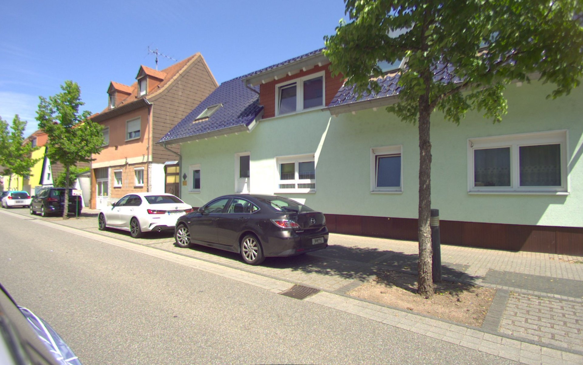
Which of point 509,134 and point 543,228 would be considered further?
point 509,134

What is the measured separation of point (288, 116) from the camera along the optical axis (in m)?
12.0

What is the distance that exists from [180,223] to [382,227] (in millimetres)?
6036

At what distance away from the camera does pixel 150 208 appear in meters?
9.43

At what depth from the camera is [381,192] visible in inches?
373

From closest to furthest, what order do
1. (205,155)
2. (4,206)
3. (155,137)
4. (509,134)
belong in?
(509,134), (205,155), (155,137), (4,206)

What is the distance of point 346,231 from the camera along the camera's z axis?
1026 cm

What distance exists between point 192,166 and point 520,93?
13869 millimetres

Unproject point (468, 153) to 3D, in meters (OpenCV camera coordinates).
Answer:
(4.83, -0.72, 8.08)

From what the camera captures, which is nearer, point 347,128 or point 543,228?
point 543,228

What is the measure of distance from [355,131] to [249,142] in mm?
5048

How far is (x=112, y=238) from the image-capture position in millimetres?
9923

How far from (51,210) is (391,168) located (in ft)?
59.7

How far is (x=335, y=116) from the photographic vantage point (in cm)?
995

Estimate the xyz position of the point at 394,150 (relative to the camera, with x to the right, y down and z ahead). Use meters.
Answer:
(3.35, -0.95, 9.44)

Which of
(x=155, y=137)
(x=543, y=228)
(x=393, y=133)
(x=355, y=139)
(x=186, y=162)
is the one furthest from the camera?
(x=155, y=137)

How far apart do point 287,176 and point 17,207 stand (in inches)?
1030

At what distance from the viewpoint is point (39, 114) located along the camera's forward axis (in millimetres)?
15186

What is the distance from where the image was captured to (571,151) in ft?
22.4

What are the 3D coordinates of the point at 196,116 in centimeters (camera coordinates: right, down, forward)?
(-501, -347, 1674)

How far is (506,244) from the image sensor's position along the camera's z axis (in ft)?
24.7

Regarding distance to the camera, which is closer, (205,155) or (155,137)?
(205,155)

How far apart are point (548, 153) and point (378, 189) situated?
423cm
